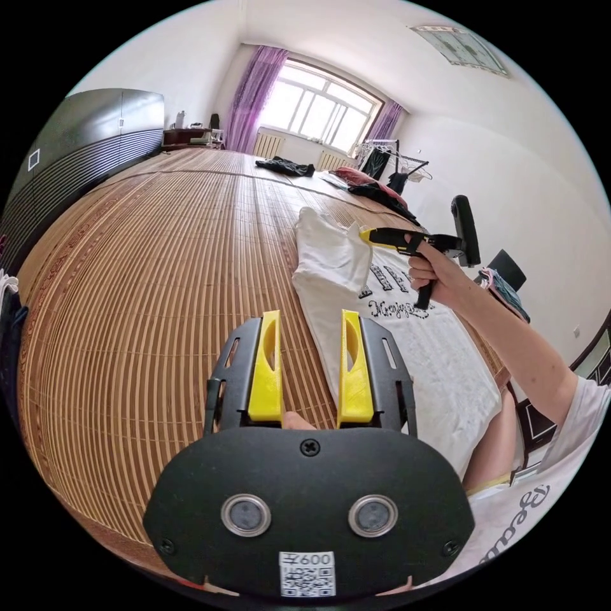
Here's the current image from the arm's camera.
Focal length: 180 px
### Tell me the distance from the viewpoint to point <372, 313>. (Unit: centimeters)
57.2 cm

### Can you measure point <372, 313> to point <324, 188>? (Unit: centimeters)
154.5 cm

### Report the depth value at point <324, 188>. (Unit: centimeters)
151.6 cm

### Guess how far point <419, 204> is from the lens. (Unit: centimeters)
384.8 cm

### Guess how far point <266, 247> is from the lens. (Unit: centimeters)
60.9 cm

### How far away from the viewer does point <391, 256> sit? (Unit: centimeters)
98.1 cm

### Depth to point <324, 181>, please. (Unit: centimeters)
175.5 cm

